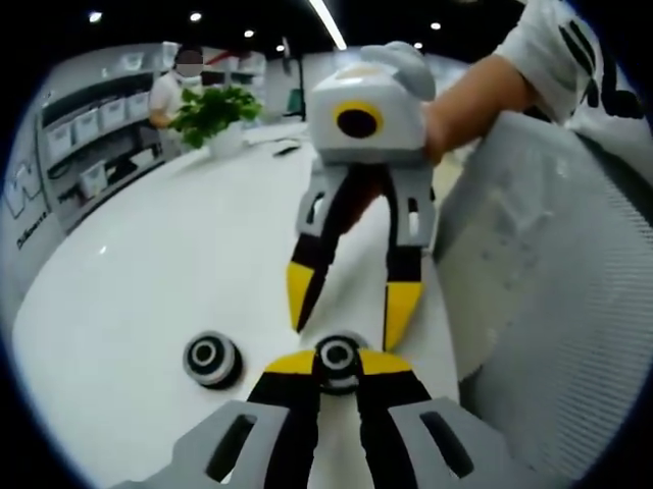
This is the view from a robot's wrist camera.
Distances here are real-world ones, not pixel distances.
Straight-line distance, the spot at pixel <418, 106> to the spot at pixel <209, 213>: 13 inches.
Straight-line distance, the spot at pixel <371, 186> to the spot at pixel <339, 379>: 6 inches.
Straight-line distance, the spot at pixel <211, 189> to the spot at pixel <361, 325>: 17 inches.
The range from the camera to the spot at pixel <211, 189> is 16 inches.
